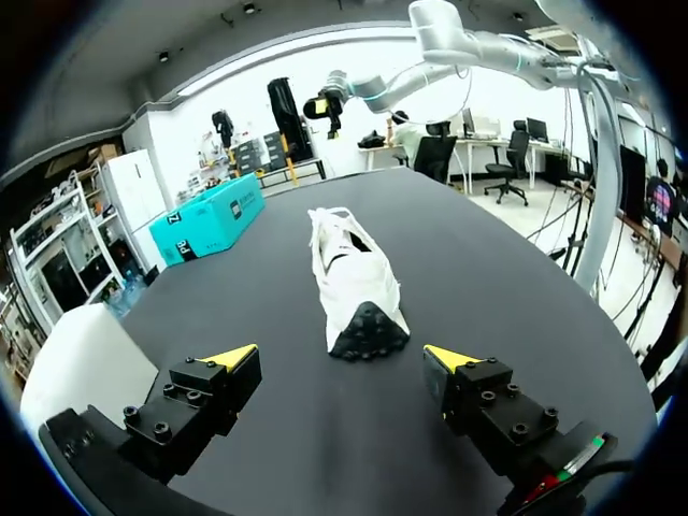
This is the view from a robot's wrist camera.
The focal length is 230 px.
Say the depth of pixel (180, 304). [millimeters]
About 393 mm
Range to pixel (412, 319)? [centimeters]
About 26.3 cm
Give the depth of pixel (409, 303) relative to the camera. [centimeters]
About 28.8 cm
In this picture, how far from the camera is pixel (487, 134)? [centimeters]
About 264.3 cm
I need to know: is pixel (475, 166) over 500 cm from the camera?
No
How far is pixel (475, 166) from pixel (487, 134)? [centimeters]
About 60.6 cm
